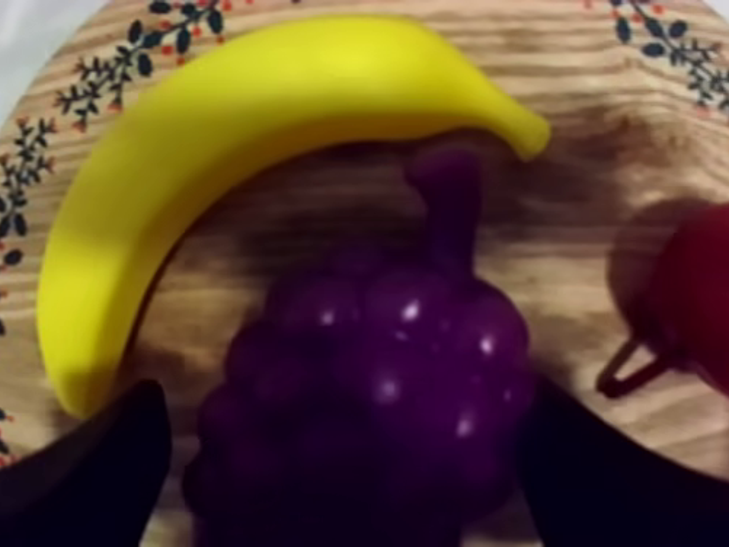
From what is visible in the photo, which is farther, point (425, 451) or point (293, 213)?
point (293, 213)

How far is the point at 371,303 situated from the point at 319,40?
62mm

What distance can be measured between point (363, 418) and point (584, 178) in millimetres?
90

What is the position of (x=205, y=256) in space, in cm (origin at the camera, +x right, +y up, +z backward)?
(-4.4, 0.5, -15.3)

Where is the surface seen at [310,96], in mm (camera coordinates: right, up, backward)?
(-12, 39, -121)

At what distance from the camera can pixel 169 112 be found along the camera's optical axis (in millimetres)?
119

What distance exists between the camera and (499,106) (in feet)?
0.43

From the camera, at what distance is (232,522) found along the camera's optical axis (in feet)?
0.35

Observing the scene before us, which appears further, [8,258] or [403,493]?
[8,258]

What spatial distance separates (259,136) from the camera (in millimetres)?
123

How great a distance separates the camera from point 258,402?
10.5 centimetres

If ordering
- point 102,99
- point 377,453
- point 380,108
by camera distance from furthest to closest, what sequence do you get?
point 102,99 → point 380,108 → point 377,453

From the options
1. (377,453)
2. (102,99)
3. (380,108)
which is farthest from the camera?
(102,99)

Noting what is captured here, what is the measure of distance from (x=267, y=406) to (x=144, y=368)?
0.222 feet

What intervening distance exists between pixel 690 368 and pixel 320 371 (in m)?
0.10

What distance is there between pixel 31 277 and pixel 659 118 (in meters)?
0.19

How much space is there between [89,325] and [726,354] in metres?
0.15

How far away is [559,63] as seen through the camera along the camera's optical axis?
5.51 inches

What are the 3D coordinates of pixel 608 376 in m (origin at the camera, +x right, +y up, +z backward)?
(0.066, -0.028, -0.142)

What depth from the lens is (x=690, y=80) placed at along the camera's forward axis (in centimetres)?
13.4

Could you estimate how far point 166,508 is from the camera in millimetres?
151

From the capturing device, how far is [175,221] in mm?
132
